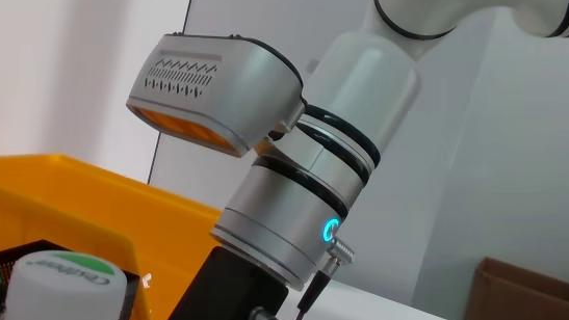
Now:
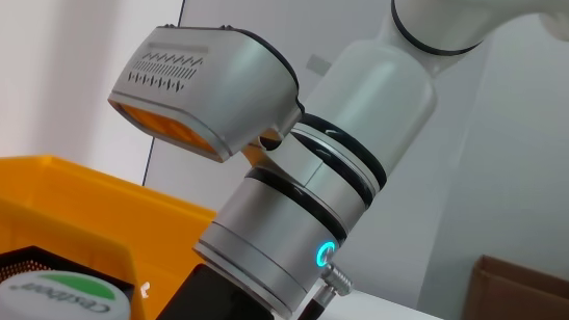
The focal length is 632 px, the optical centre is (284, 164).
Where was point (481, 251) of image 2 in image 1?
[483, 253]
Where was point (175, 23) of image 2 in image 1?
[182, 27]
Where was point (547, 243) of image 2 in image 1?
[550, 246]
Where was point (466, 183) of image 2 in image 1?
[469, 185]
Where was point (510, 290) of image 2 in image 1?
[512, 292]
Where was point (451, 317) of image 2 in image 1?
[451, 316]
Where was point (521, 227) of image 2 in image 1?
[524, 229]
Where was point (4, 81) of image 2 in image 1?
[17, 83]
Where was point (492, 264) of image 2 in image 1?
[495, 266]
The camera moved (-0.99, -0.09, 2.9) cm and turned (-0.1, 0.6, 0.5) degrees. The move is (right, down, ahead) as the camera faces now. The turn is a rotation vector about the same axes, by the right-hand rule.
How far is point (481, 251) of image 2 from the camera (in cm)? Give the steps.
Match in image 1: (483, 253)
Lens distortion: small
Without the rotation = (483, 253) rotated by (0.1, -0.6, -0.5) degrees = (476, 250)
Shift in x = 476 - 481 = -5 px, too small to triangulate
Depth by eye ≈ 268.9 cm
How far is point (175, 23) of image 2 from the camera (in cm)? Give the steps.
Match in image 1: (182, 27)
Lens distortion: small
Without the rotation = (182, 27) rotated by (0.1, -0.6, -0.5) degrees = (174, 27)
Shift in y = 27 - 23 = 4 px, too small to triangulate
Depth by eye ≈ 84.6 cm
